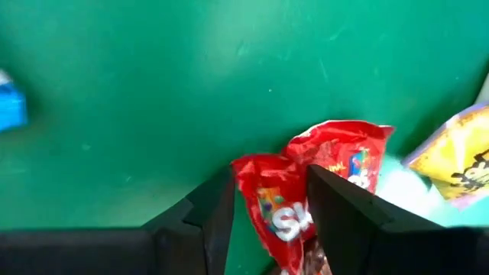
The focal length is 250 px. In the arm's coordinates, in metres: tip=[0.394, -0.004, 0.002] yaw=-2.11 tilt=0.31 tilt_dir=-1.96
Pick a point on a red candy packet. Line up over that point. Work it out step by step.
Red candy packet: at (306, 183)
Going straight down, the gripper lands at: (267, 179)
Error right in the image ≈ 0.013 m
Error up in the image ≈ 0.002 m
Image right, in the arm's axes = (cos(yaw), sin(yaw)) = (cos(-2.11), sin(-2.11)) = (-0.513, -0.858)
Image up, in the arm's axes = (-sin(yaw), cos(yaw)) = (0.858, -0.513)
Move = error right × image right + error up × image up = 0.013 × (-0.513, -0.858) + 0.002 × (0.858, -0.513) = (-0.005, -0.012) m
New position = tip + move = (0.394, -0.004) + (-0.005, -0.012) = (0.389, -0.016) m
Distance to move = √((-0.005)² + (-0.012)²) = 0.013 m
Already lined up (within 0.02 m)? 0.013 < 0.02, so yes
